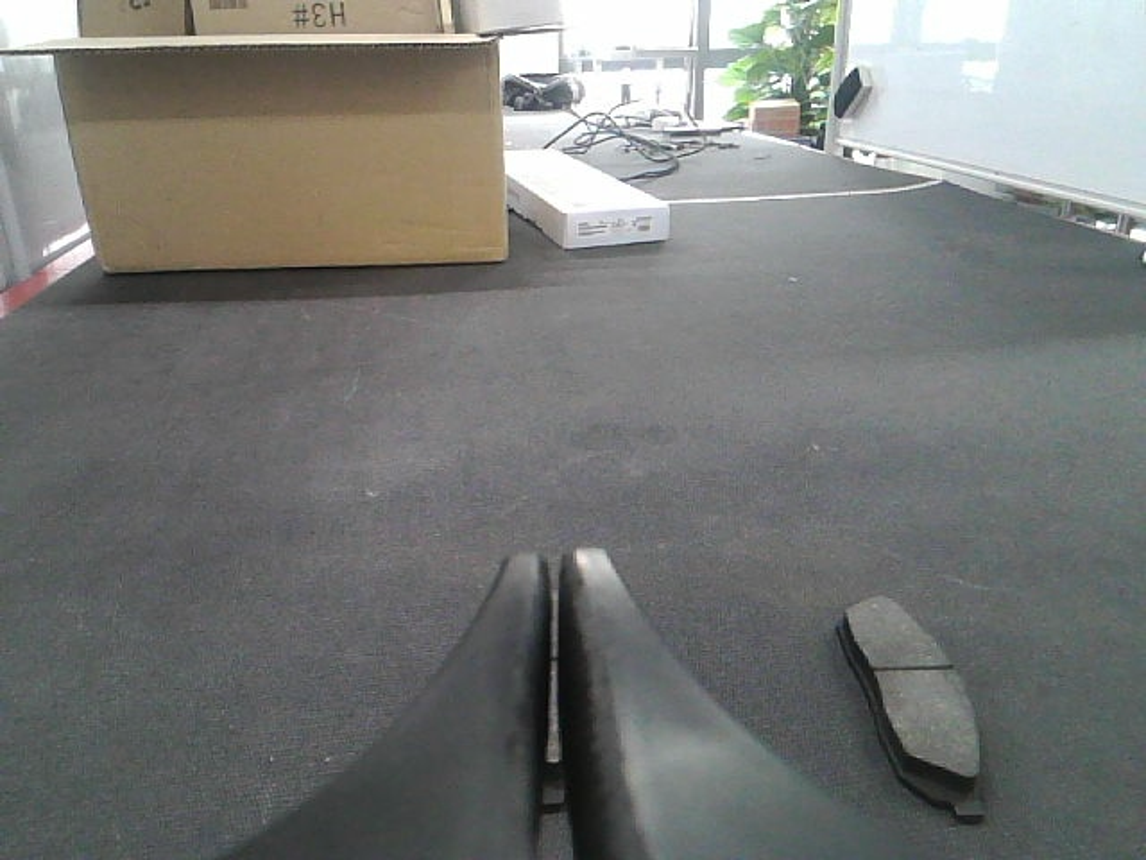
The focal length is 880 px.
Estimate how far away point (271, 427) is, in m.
0.62
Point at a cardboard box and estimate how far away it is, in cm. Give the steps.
Position in the image: (264, 151)
Edge pixels: (75, 156), (501, 143)
Apparent size = sqrt((501 - 75)**2 + (156 - 143)**2) = 426 px
Actual size ~ 45.6 cm
Distance = focal length * actual size / apparent size = 880 * 45.6 / 426 = 94.2 cm
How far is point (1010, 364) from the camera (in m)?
0.71
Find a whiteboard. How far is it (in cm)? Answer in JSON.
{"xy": [1021, 94], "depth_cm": 134.3}
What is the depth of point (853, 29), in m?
1.84
